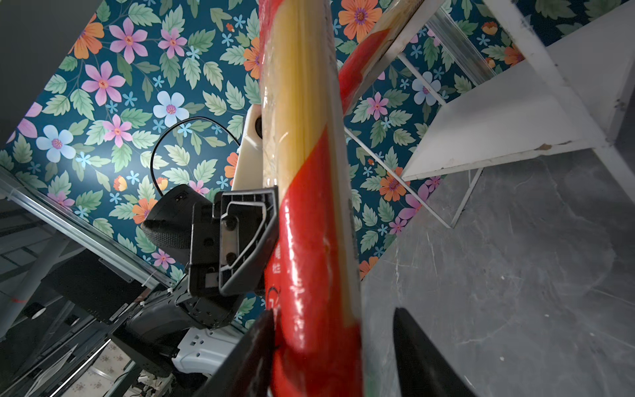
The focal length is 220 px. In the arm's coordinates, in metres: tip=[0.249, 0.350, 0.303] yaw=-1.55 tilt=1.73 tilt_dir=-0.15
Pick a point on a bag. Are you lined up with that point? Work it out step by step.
Bag: at (309, 206)
Spot straight below the gripper: below the picture
Gap right in the picture ≈ 0.030 m
Gap up in the picture ≈ 0.000 m
Picture right, in the arm's axes = (cos(yaw), sin(yaw)) = (cos(-1.55), sin(-1.55)) = (0.021, -1.000)
Picture up, in the arm's axes = (-sin(yaw), cos(yaw)) = (1.000, 0.021)
Move = gap right × picture right + gap up × picture up = 0.030 × (0.021, -1.000) + 0.000 × (1.000, 0.021) = (0.001, -0.030) m
New position = tip + move = (0.249, 0.350) + (0.001, -0.030) = (0.250, 0.320) m
Length of the move = √(0.001² + (-0.030)²) = 0.030 m
Lined up (within 0.02 m)? 0.030 ≥ 0.02, so no
